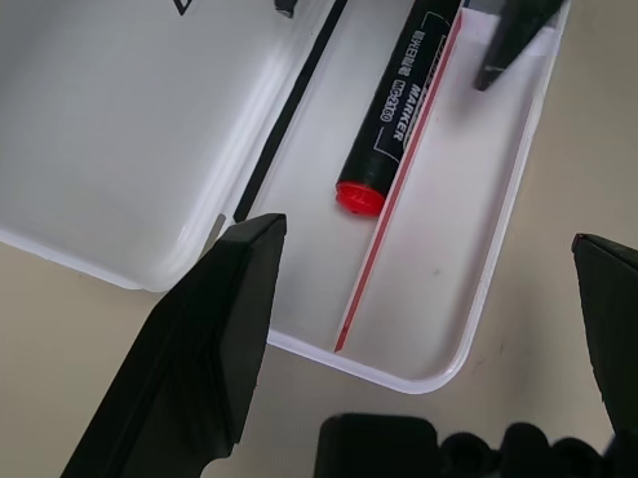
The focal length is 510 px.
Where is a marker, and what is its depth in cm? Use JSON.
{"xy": [367, 175], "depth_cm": 16.9}
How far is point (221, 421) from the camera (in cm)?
8.2
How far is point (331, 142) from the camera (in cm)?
18.7
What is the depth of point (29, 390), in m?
0.17
